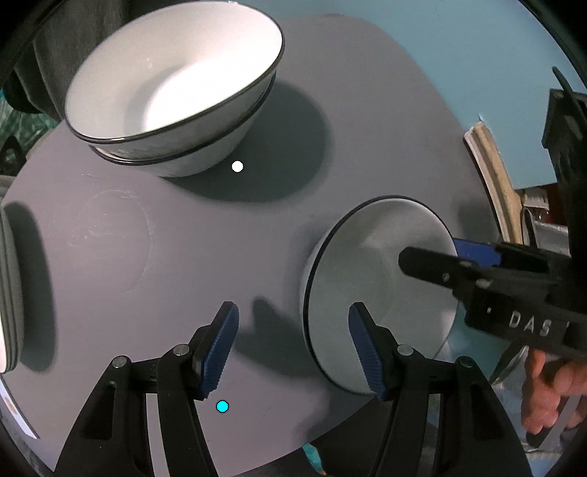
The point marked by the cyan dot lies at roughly 13 centimeters from the camera.
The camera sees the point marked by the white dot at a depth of 14 centimeters.
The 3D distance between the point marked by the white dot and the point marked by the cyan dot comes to 17 centimeters.
